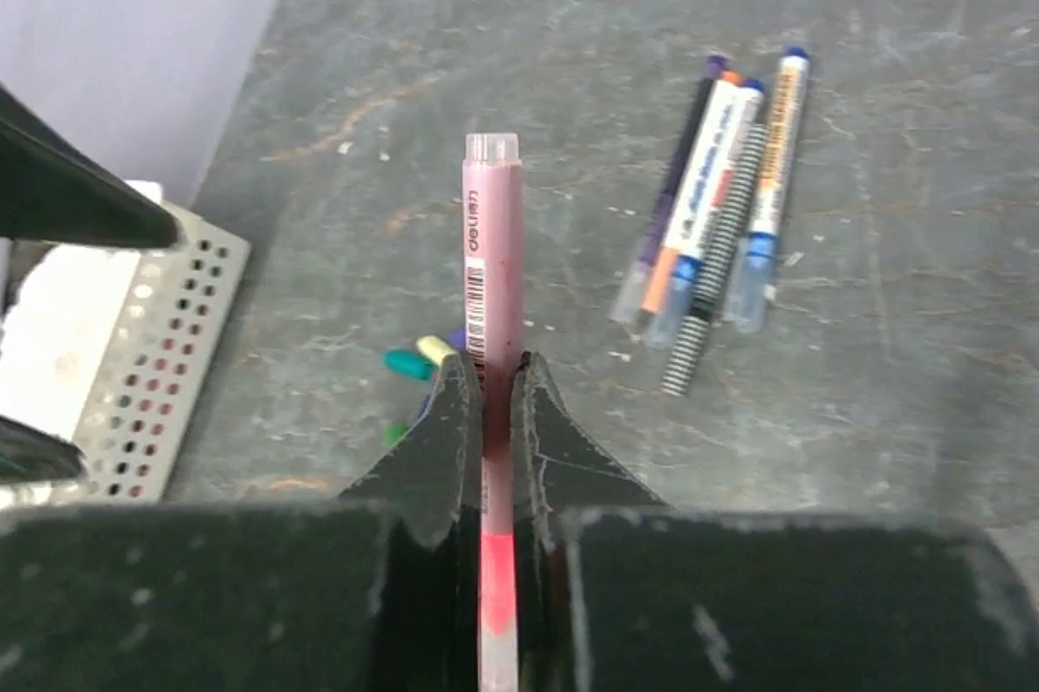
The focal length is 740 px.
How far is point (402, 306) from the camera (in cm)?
44.8
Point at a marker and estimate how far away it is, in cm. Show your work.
Location: (750, 284)
Opposite edges: (740, 330), (804, 51)
Span in the image = √((804 - 740)² + (330 - 51)²) = 286 px
True span ≈ 13.2 cm
Distance = focal length × true span / span in the image = 740 × 13.2 / 286 = 34.2 cm
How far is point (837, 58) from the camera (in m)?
0.333
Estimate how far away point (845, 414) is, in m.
0.285
